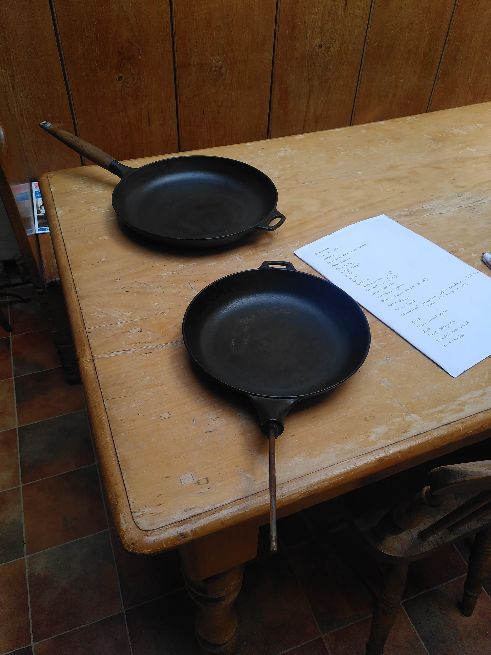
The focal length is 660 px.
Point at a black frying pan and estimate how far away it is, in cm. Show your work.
Position in the image: (275, 342)
Endpoints: (241, 273), (275, 548)
Apparent span = sqrt((275 - 241)^2 + (548 - 273)^2) = 277 px
Physical span: about 42.3 cm
Depth = focal length * physical span / apparent span = 660 * 42.3 / 277 = 100.8 cm
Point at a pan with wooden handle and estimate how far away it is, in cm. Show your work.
Position in the image: (186, 196)
Endpoints: (43, 129), (283, 219)
Apparent span = sqrt((283 - 43)^2 + (219 - 129)^2) = 256 px
Physical span: about 49.1 cm
Depth = focal length * physical span / apparent span = 660 * 49.1 / 256 = 126.6 cm
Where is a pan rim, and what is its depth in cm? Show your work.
Position in the image: (281, 396)
Endpoints: (182, 328), (370, 344)
Apparent span = sqrt((370 - 182)^2 + (344 - 328)^2) = 189 px
Physical span: about 25.8 cm
Depth = focal length * physical span / apparent span = 660 * 25.8 / 189 = 90.1 cm
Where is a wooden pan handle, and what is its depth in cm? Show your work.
Position in the image: (79, 145)
Endpoints: (39, 123), (111, 164)
Apparent span = sqrt((111 - 39)^2 + (164 - 123)^2) = 83 px
Physical span: about 15.9 cm
Depth = focal length * physical span / apparent span = 660 * 15.9 / 83 = 126.4 cm
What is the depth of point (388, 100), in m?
1.84
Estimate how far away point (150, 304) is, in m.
1.06
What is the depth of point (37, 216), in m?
1.56
